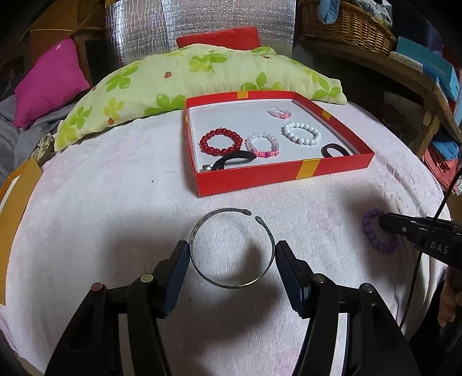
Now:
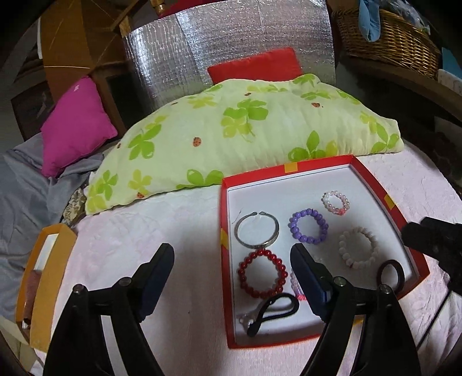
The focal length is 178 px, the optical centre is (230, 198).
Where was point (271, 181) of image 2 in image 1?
[226, 104]
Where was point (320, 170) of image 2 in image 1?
[268, 100]
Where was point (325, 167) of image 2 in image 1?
[271, 98]
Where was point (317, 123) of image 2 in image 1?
[266, 68]
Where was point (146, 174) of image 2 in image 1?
[120, 100]
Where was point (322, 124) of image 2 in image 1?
[270, 69]
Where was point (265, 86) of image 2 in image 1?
[226, 50]
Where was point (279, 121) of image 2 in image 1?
[235, 64]
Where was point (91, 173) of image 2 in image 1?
[61, 121]
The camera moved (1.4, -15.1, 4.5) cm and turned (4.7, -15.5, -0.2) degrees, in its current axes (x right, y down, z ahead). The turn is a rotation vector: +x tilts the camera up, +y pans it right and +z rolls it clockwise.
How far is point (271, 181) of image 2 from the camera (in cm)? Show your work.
Same point in image 1: (226, 104)
Lens distortion: too large to triangulate
Depth by eye ≈ 31.6 cm
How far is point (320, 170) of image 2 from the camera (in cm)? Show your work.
Same point in image 1: (268, 100)
Lens distortion: too large to triangulate
Depth by eye ≈ 30.5 cm
